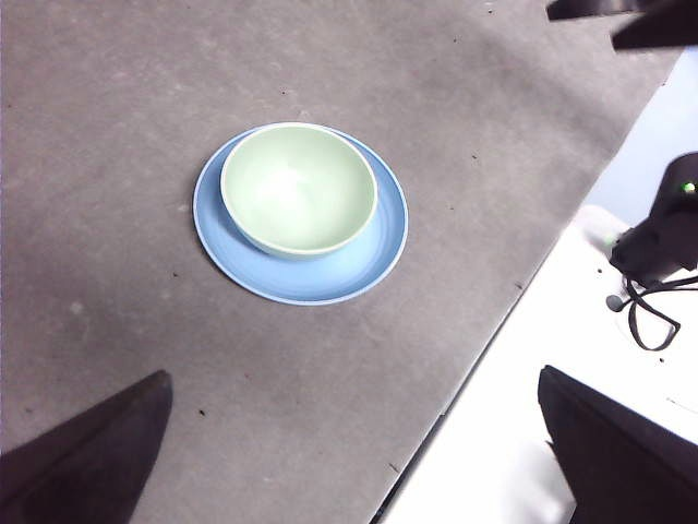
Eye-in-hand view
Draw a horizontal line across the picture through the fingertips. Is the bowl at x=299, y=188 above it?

yes

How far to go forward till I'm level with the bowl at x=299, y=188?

0.380 m

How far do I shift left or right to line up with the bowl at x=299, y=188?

0.058 m to the left

